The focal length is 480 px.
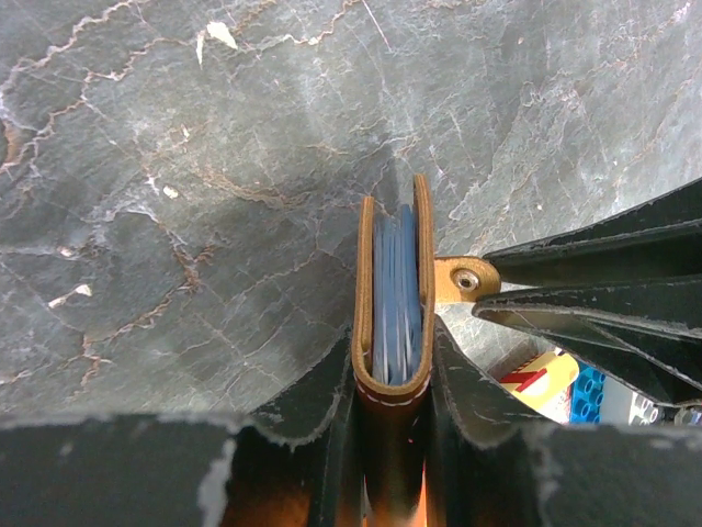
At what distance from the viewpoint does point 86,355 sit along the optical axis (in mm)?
126

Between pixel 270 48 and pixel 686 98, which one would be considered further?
pixel 686 98

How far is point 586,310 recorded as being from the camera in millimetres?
133

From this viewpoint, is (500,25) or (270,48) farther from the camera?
(500,25)

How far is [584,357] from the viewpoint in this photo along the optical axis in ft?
0.531

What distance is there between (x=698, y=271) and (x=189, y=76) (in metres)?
0.150

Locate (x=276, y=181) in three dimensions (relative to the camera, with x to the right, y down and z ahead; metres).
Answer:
(-0.021, -0.024, 0.143)

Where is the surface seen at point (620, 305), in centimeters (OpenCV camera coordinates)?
(7.6, 1.2, 12.7)

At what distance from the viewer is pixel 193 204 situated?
0.131m

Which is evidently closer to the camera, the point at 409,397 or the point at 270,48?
the point at 409,397

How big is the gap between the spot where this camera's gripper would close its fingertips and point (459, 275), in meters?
0.033

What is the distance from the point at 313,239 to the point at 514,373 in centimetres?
14.1

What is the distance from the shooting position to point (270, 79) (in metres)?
0.134

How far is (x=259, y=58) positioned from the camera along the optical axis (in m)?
0.131

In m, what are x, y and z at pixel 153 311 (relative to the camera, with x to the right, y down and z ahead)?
(-0.052, 0.013, 0.133)

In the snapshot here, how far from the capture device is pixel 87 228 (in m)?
0.119

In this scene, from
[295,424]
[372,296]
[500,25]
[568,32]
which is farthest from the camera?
[568,32]

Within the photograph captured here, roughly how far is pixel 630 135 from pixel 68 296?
0.903 ft

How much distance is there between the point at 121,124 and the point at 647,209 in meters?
0.144

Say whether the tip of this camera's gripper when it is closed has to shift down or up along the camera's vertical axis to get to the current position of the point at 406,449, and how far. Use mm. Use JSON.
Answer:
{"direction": "down", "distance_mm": 23}

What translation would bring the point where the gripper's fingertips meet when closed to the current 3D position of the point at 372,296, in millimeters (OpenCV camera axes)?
(-9, -11, -42)

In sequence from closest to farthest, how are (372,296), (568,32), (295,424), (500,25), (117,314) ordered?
(295,424)
(372,296)
(117,314)
(500,25)
(568,32)

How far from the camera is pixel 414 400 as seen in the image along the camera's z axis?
9.1cm

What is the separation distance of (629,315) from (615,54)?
168 millimetres

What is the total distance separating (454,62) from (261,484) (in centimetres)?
16.5

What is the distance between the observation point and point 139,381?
136 millimetres

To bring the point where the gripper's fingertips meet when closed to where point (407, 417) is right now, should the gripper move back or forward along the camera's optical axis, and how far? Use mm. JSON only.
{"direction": "back", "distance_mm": 53}
